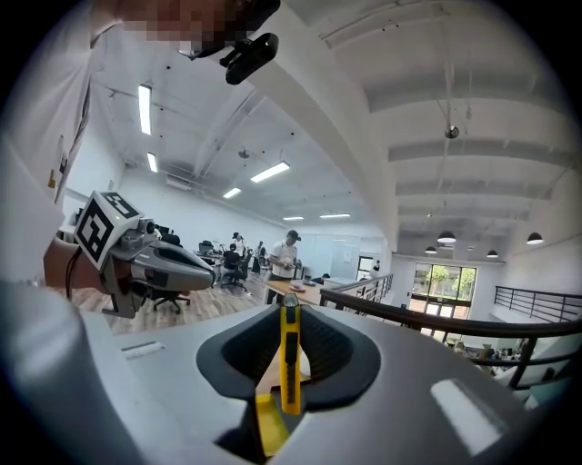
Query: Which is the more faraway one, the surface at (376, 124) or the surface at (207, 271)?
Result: The surface at (376, 124)
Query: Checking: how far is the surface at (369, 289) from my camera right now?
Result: 2.17 metres
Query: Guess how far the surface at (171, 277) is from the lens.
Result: 0.13 metres
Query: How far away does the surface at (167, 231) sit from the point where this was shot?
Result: 3.92 metres
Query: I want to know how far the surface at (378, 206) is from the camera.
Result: 1.92 metres
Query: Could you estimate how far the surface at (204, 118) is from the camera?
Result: 2.01 metres
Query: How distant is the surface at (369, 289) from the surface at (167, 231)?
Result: 6.11 metres
